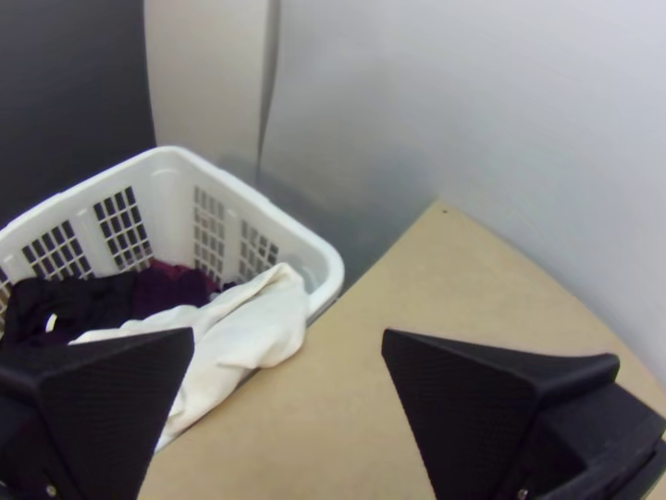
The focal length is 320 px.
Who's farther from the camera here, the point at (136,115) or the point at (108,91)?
The point at (136,115).
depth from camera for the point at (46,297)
13.5 inches.
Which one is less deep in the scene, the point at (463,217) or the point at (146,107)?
The point at (463,217).
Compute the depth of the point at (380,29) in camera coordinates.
15.6 inches.
